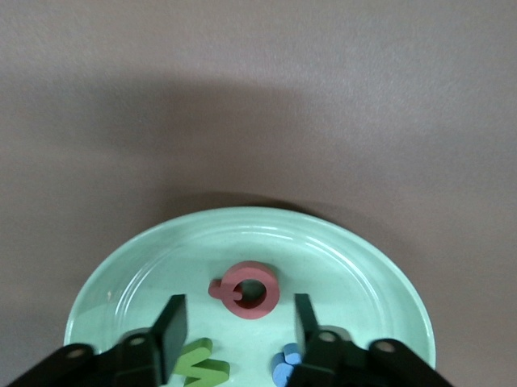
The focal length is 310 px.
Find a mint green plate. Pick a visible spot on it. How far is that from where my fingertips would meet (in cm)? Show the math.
Where the fingertips would meet: pixel (239, 308), depth ≈ 16.4 cm
Mint green plate: pixel (361, 294), depth ≈ 17.6 cm
Forward = object depth - fingertip depth = 17.6 - 16.4 = 1.2 cm
Right of the fingertips ≈ 6.8 cm
Down from the fingertips ≈ -0.3 cm
Straight-line distance = sqrt(forward^2 + right^2 + down^2) = sqrt(1.2^2 + 6.8^2 + (-0.3)^2) = 6.9 cm
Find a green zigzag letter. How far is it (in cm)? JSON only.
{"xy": [203, 372], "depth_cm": 18.8}
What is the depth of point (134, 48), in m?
0.146
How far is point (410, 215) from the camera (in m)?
0.167
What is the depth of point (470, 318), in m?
0.185
